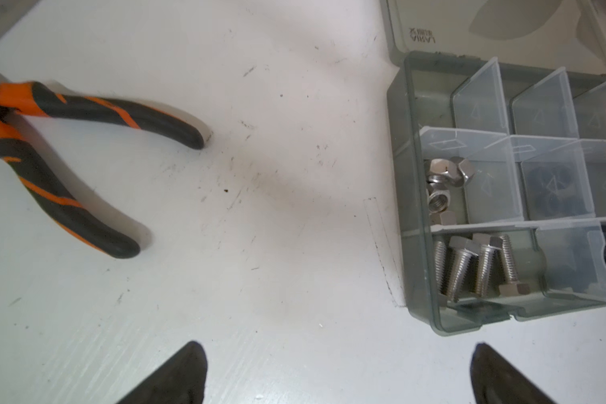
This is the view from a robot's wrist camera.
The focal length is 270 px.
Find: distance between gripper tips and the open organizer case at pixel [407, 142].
16.0 centimeters
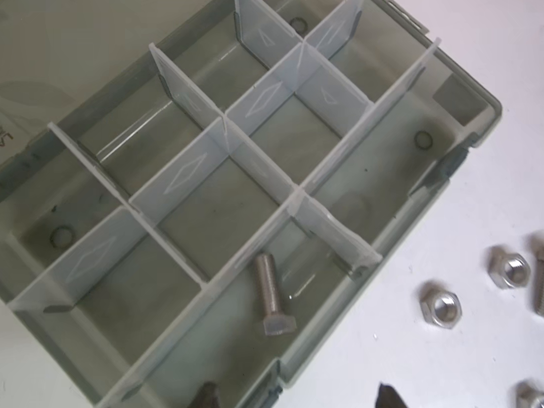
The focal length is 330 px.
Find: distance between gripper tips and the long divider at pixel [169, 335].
10.2 centimeters
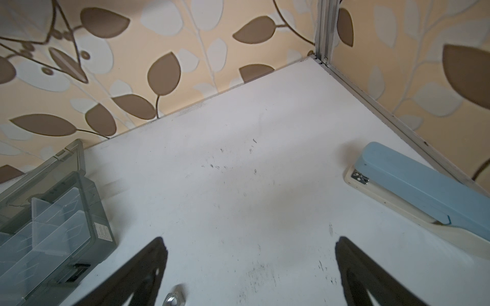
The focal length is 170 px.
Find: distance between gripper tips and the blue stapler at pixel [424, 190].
20.9 centimeters
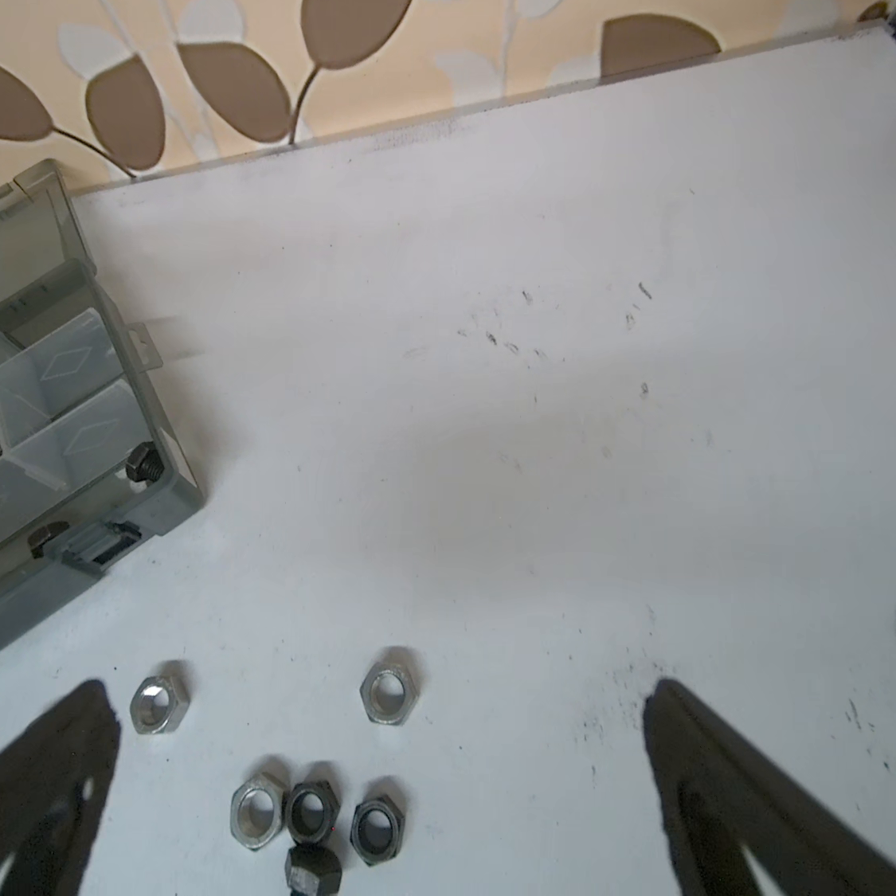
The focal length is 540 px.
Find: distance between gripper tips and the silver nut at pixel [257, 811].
19.9 centimeters
